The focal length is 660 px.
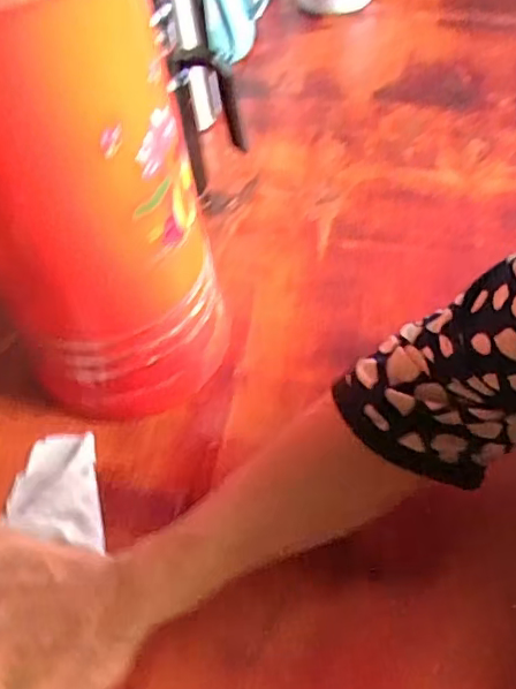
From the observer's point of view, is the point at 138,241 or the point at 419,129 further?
the point at 419,129

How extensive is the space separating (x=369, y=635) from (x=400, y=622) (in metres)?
0.018

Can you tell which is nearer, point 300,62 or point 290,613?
point 290,613

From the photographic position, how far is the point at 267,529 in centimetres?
32.2

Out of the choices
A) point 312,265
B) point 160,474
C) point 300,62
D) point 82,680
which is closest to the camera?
point 82,680

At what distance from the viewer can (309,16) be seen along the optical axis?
73.3 centimetres

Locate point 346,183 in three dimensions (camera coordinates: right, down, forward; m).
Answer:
(0.076, -0.138, 0.568)

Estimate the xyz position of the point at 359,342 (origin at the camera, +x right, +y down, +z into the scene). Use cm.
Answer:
(7.2, -0.1, 46.6)

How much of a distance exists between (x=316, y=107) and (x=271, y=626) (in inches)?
18.71

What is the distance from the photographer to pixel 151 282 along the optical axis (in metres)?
0.373

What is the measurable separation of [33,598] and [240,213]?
1.110ft

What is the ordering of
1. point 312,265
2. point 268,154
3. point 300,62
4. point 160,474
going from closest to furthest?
point 160,474, point 312,265, point 268,154, point 300,62

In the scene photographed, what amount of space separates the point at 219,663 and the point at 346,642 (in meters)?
0.066

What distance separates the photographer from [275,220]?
1.801 feet

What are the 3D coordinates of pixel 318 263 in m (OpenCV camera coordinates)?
(0.047, -0.063, 0.515)

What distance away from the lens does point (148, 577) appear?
318mm

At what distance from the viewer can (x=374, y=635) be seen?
1.126 ft

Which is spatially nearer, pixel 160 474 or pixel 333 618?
pixel 333 618

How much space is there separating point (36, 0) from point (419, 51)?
1.770 ft

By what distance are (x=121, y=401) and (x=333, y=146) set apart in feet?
1.020

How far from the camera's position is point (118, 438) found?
432mm

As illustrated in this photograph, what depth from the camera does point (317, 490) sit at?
32.2cm

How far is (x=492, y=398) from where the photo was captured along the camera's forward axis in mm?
288
